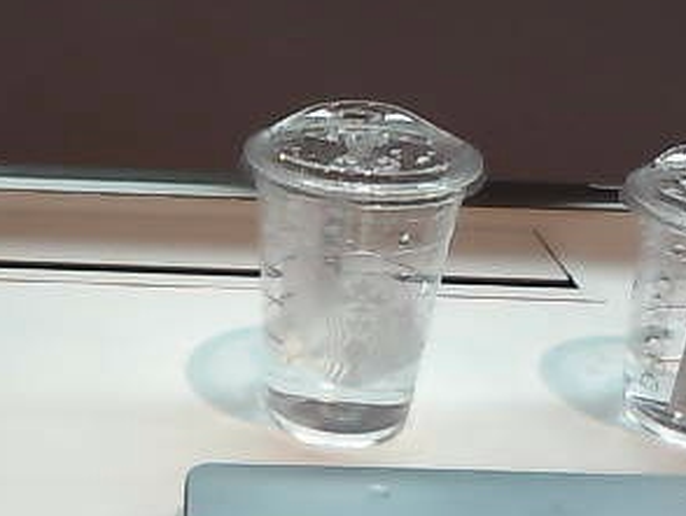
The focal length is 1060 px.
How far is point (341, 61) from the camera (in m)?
0.686
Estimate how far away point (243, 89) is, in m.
0.696
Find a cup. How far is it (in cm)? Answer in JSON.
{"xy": [365, 183], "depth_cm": 39.7}
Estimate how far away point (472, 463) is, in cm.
44.8
